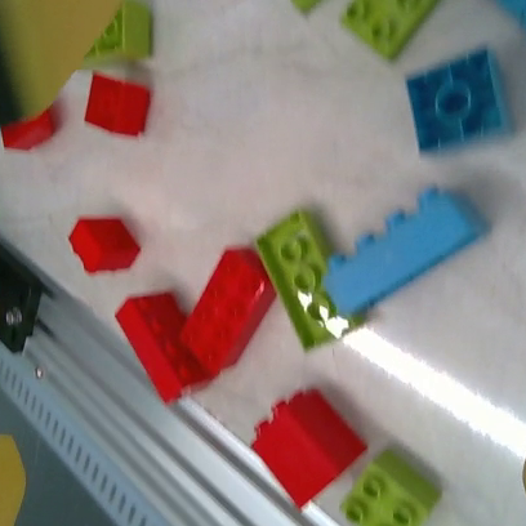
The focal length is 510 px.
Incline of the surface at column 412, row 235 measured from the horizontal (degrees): 1 deg
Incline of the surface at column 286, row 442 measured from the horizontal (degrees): 1 deg
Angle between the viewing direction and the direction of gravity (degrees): 36 deg
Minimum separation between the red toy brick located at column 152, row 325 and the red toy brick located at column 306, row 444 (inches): 2 inches
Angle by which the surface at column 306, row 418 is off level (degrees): 88 deg
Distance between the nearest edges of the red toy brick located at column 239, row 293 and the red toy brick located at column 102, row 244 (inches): 3 inches
